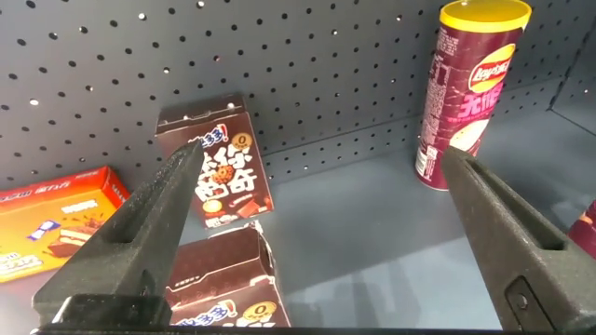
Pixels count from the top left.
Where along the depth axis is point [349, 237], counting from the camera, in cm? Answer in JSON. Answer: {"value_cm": 35.4}
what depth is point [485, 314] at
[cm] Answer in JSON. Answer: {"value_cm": 28.0}
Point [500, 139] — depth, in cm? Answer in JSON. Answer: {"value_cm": 46.2}
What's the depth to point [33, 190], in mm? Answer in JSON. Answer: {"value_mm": 317}
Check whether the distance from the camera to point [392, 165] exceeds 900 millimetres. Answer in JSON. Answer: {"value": false}
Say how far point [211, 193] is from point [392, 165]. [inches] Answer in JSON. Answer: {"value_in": 9.8}
